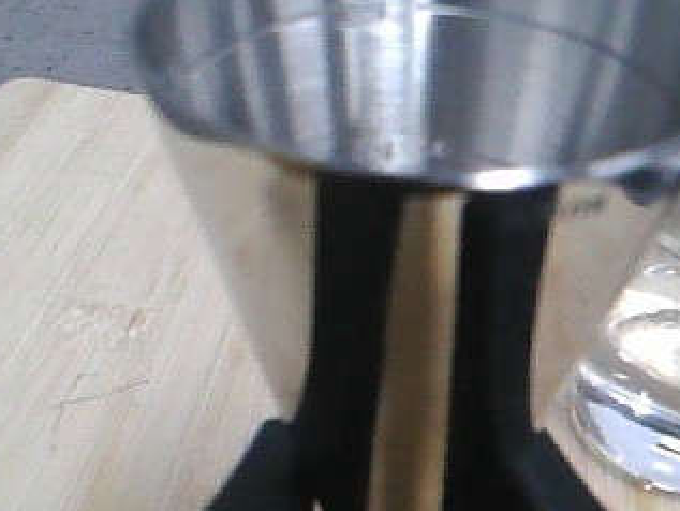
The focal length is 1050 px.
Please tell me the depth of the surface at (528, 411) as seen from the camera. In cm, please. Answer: 8.8
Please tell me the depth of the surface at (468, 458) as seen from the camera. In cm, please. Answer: 9.0
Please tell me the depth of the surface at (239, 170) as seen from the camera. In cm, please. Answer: 6.8
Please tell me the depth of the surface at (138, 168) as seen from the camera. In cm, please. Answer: 30.0
